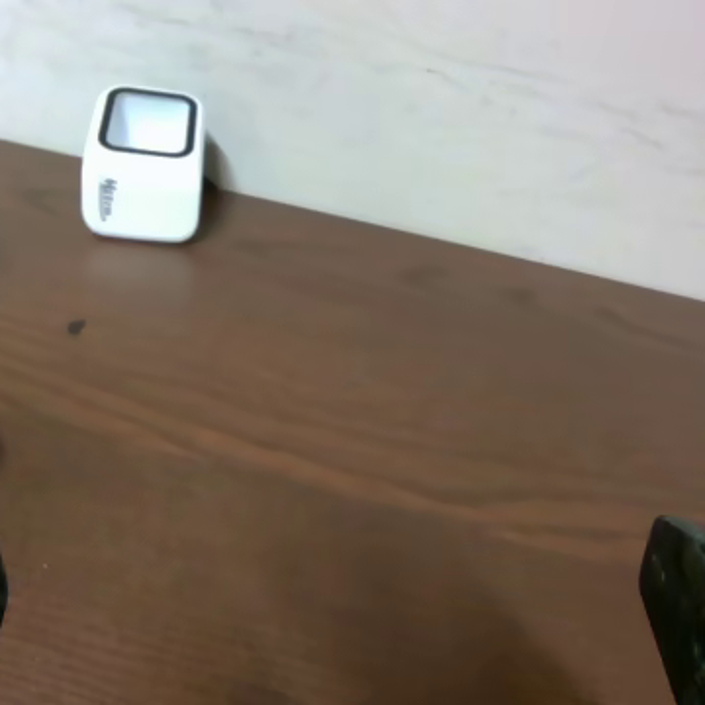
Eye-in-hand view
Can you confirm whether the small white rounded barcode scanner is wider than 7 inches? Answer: No.
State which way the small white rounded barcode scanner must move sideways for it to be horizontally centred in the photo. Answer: right
